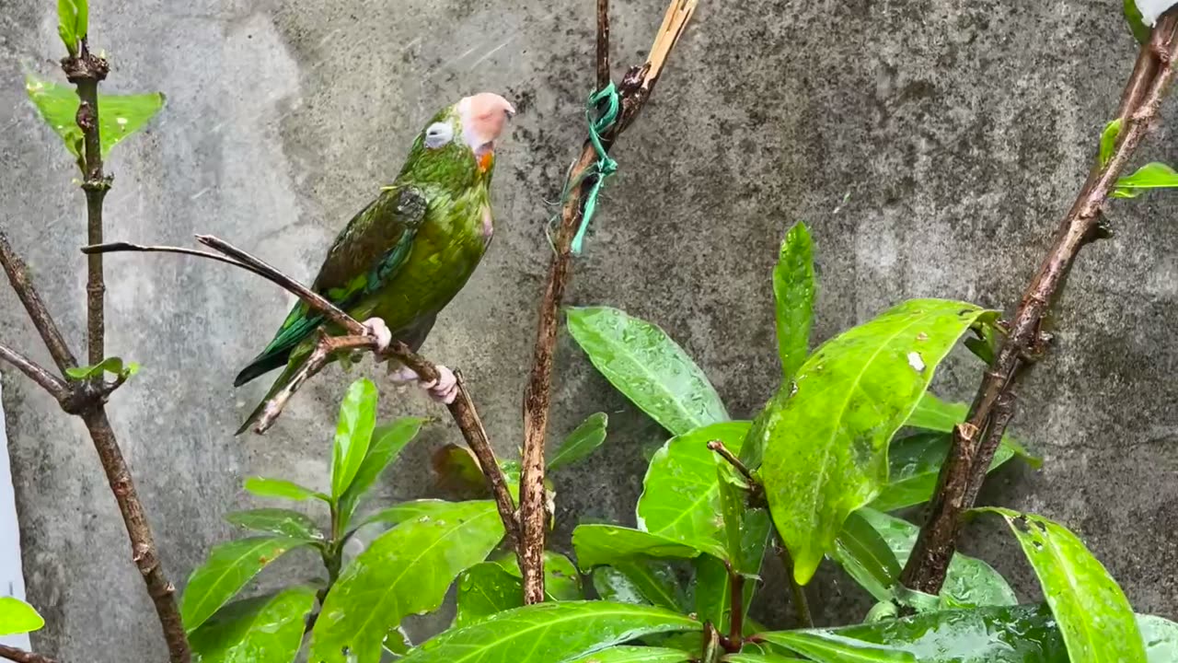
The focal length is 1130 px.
For this image, determine the depth of the green plastic twine. [centimeters] Reply in plain English.
Depth: 43.2 centimeters.

depth of the spot at pixel [845, 193]
[centimeters] Reply in plain English.
Approximately 56.9 centimeters.

the spot at pixel [515, 509] further than 26 centimeters from cam
Yep.

Estimate how far the spot at pixel [167, 70] lies from the green plastic twine located at [605, 160] in the physical scene. [centimeters] Reply in plain English.
I'd say 27.0 centimeters.

What is the distance between the camera and the spot at pixel [164, 227] in centimeters? Reply in plain English.
That's 57.9 centimeters.

distance camera the spot at pixel [167, 70]
[centimeters] Reply in plain English.
Around 57.4 centimeters.

